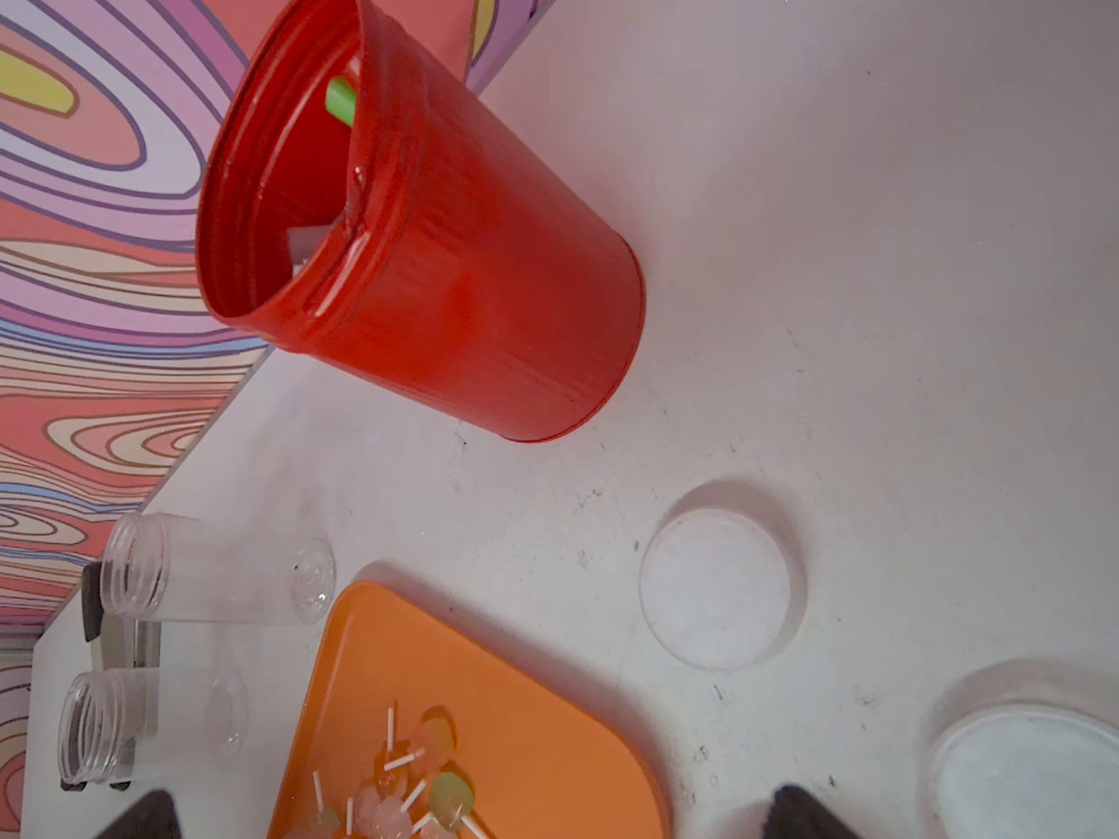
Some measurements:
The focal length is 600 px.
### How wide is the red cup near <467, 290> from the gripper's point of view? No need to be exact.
102 mm

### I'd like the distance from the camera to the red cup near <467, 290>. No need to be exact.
204 mm

